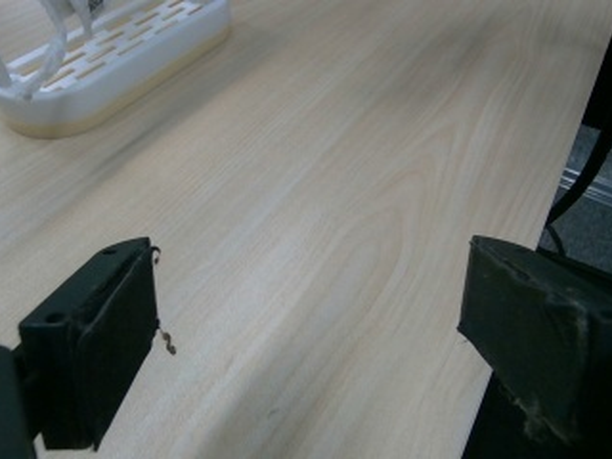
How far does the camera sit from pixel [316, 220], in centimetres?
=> It's roughly 19.4 cm from the lens.
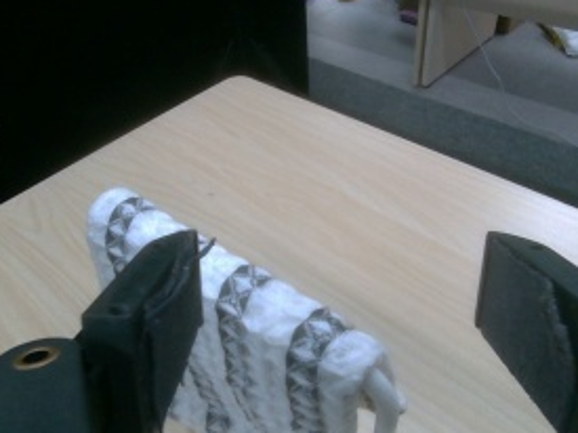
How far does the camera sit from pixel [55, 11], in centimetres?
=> It's roughly 106.9 cm from the lens.
